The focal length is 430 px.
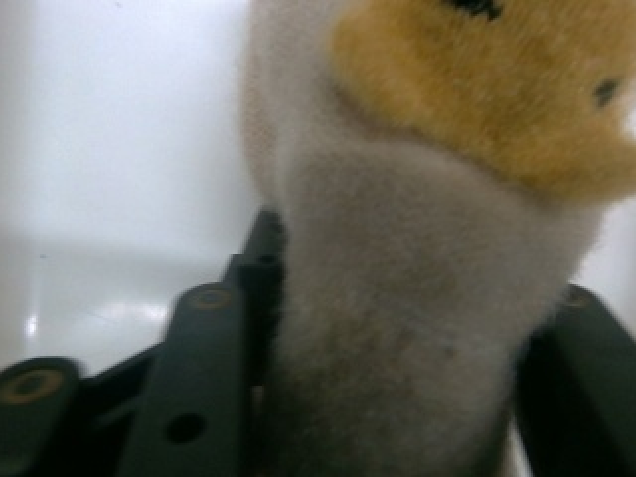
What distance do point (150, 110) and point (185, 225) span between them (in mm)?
30

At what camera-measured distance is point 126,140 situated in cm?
10.7

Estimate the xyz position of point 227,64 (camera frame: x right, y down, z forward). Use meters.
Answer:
(-0.022, -0.043, 0.107)

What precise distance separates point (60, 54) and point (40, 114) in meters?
0.015

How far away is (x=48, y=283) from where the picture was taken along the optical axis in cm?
11.0

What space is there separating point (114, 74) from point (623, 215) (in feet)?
0.505

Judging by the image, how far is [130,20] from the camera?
0.102 m

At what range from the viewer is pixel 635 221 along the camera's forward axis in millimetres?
136

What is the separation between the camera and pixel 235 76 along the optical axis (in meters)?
0.104

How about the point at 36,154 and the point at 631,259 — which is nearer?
the point at 36,154

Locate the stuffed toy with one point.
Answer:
(410, 299)

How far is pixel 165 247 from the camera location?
0.377ft

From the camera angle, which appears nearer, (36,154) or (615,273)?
(36,154)

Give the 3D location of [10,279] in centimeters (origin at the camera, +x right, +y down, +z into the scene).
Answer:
(-7.4, 1.0, 10.6)

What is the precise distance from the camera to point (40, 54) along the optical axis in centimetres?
10.0

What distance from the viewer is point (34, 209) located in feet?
0.348

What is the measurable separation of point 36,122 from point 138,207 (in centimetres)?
2.9
